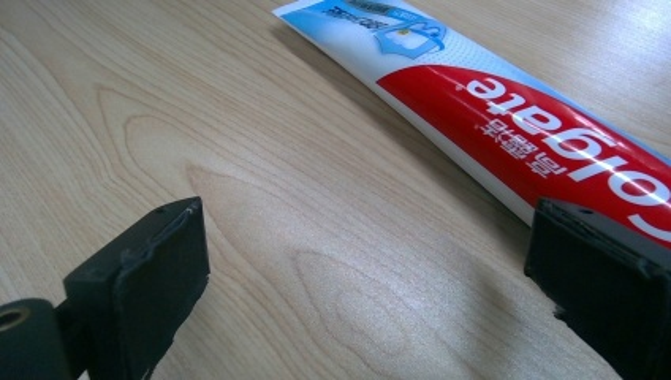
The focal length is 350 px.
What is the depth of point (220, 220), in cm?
12.5
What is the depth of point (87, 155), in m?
0.142
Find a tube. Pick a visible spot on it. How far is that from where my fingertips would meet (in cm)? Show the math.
Where the fingertips would meet: pixel (362, 209), depth ~ 11.2 cm
Tube: pixel (523, 135), depth ~ 10.2 cm
Forward = object depth - fingertip depth = 10.2 - 11.2 = -1.0 cm
Right of the fingertips ~ 4.7 cm
Down from the fingertips ~ -2.3 cm
Straight-line distance = sqrt(forward**2 + right**2 + down**2) = sqrt((-1.0)**2 + 4.7**2 + (-2.3)**2) = 5.3 cm
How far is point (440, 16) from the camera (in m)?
0.185
